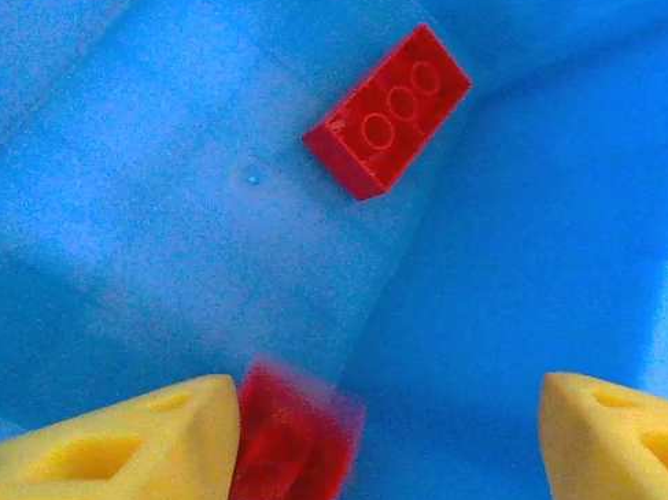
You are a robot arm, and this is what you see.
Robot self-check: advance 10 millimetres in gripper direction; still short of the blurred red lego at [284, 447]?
yes
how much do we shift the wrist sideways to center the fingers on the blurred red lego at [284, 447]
left 24 millimetres
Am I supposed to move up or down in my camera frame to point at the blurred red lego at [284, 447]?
down
